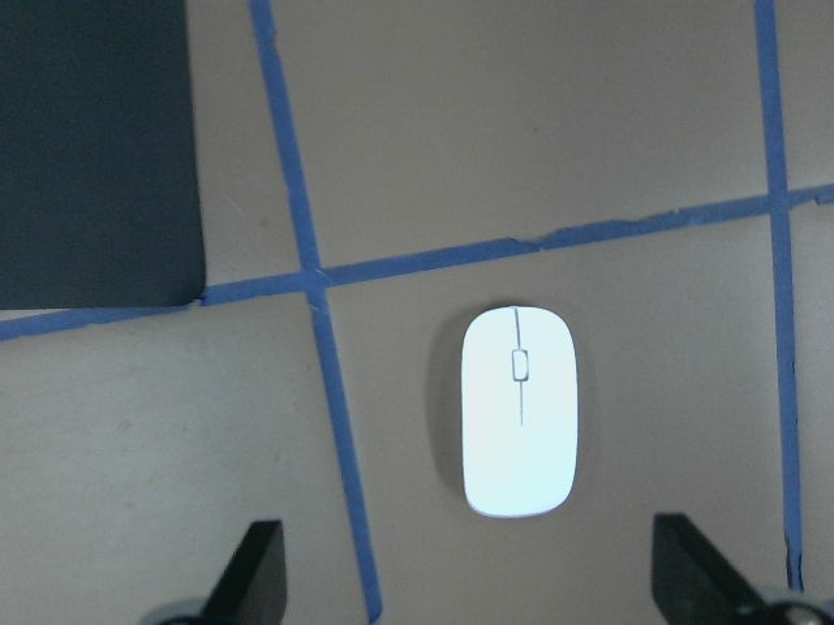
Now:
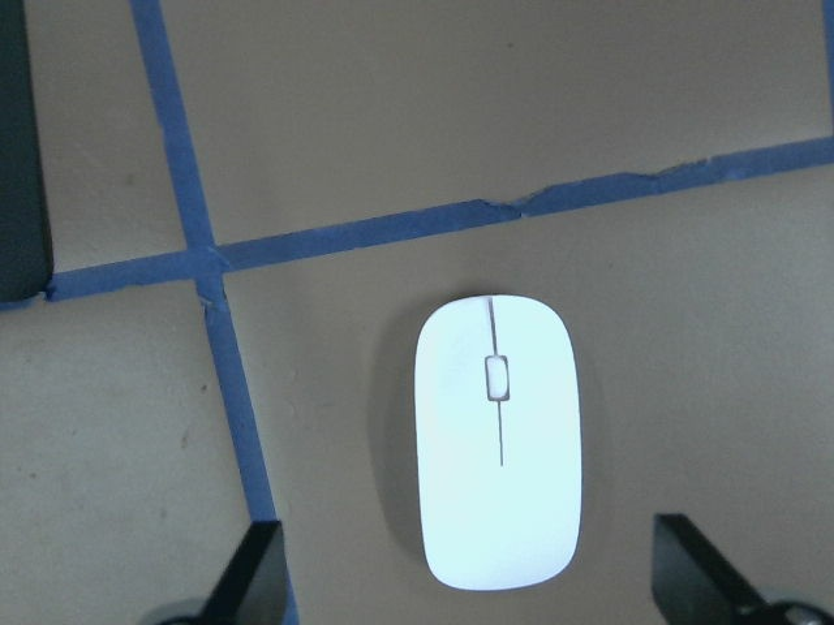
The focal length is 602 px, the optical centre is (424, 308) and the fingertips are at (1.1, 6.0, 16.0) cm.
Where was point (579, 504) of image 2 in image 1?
[575, 455]
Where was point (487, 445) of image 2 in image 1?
[512, 412]
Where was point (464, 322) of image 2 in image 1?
[497, 325]
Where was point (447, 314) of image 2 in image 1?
[485, 319]
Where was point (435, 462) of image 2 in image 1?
[476, 422]
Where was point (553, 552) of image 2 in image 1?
[556, 488]
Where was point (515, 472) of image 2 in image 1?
[530, 429]
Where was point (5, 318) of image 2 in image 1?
[170, 317]
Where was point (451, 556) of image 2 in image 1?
[485, 490]
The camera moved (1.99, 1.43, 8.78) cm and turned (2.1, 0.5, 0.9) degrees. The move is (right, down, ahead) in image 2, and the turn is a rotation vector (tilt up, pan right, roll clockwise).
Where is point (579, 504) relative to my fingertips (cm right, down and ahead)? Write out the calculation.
In image 1: (575, 455)
Lens distortion: small
Without the rotation = (575, 455) rotated by (-2.1, -0.5, -0.9) degrees = (573, 476)
Parallax in y = 476 - 504 = -28 px
Pixels from centre = 476 - 308 = 168 px
Depth = (focal length · move down - pixels from centre · move ahead) / parallax = (602 · 1.43 - 168 · 8.78) / (-28) = (860.86 - 1475.04) / (-28) = -614.18 / (-28) = 21.9 cm
Right of the camera = (x - centre x) · depth / focal length = (579 - 424) · 21.9 / 602 = 5.6 cm
Down from the camera = (y - centre y) · depth / focal length = (504 - 308) · 21.9 / 602 = 7.1 cm
Offset = (right, down, depth) - fingertips = (5.6, 7.1, 21.9) - (1.1, 6.0, 16.0) = (4.5, 1.1, 5.9) cm
If I closed now, would that point be between the fingertips? no
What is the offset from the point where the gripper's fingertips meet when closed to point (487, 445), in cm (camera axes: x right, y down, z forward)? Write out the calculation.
In image 1: (512, 412)
Lens distortion: small
Without the rotation = (512, 412) rotated by (-2.1, -0.5, -0.9) degrees = (509, 433)
Parallax in x = 509 - 487 = 22 px
Pixels from centre = 509 - 424 = 85 px
Depth = (focal length · move right - pixels from centre · move ahead) / parallax = (602 · 1.99 - 85 · 8.78) / 22 = (1197.98 - 746.3) / 22 = 451.68 / 22 = 20.5 cm
Right of the camera = (x - centre x) · depth / focal length = (487 - 424) · 20.5 / 602 = 2.1 cm
Down from the camera = (y - centre y) · depth / focal length = (445 - 308) · 20.5 / 602 = 4.7 cm
Offset = (right, down, depth) - fingertips = (2.1, 4.7, 20.5) - (1.1, 6.0, 16.0) = (1.0, -1.3, 4.5) cm
If I closed now, would that point be between the fingertips? no
